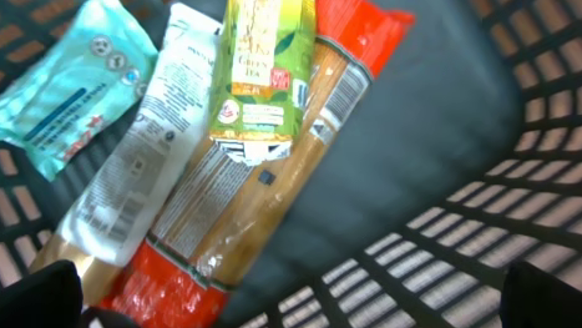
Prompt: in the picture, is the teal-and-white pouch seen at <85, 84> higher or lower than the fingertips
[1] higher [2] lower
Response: 1

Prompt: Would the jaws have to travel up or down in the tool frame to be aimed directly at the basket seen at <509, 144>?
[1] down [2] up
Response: 1

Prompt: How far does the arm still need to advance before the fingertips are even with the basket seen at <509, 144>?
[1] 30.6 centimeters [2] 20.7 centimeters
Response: 2

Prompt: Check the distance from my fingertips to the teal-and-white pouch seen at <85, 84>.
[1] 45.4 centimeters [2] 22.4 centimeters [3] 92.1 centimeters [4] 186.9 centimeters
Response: 2

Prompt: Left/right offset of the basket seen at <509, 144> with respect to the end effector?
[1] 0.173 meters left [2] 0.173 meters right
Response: 2

